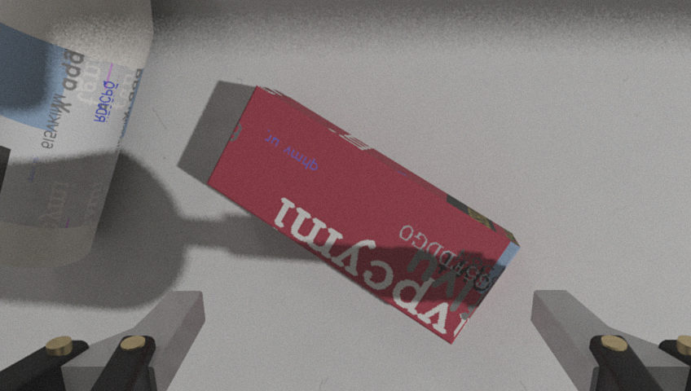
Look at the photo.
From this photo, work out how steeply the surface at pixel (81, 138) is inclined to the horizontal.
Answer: 66 degrees
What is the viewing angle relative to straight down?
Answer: 15 degrees
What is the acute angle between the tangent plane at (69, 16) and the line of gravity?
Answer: 53 degrees
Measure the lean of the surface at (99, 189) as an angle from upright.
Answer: 8 degrees
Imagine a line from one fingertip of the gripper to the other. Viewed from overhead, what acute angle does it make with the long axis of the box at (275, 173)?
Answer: 31 degrees
